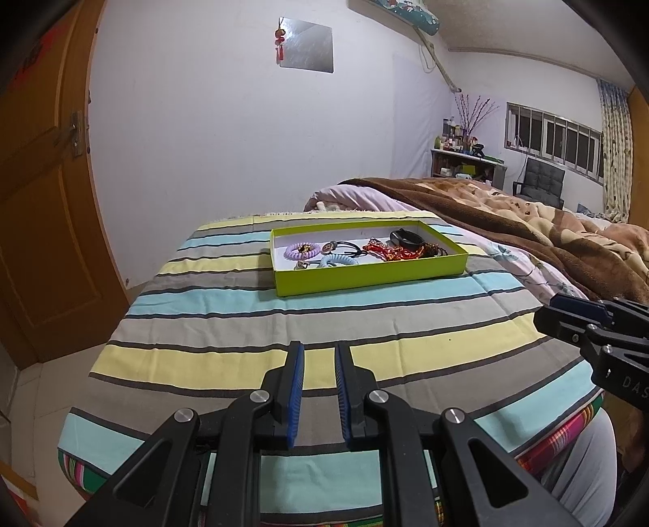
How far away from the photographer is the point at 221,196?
1241mm

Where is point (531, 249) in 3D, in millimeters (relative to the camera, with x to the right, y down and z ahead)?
(607, -99, 529)

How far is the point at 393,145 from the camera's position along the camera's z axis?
71.22 inches

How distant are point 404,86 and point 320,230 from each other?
210.8cm

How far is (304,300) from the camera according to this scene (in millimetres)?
290

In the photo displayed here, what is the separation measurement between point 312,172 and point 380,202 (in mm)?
938

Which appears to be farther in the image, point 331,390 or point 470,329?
point 470,329

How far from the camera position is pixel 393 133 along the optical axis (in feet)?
5.734

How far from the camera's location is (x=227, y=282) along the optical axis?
0.321 metres

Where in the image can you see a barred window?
[552,140]

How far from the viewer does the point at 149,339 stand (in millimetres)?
225

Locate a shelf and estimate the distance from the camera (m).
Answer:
(467, 162), 2.071 m

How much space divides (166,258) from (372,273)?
1.295m

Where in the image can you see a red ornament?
(280, 43)

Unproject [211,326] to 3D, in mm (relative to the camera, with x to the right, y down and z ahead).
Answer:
(-120, 47, 249)

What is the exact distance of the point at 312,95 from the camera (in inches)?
48.40

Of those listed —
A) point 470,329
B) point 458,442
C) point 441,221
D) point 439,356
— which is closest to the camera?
point 458,442

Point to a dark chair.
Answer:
(542, 183)

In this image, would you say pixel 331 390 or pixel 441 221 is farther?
pixel 441 221

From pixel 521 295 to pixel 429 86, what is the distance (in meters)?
2.566

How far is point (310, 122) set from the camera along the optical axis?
51.95 inches

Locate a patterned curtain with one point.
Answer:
(617, 154)
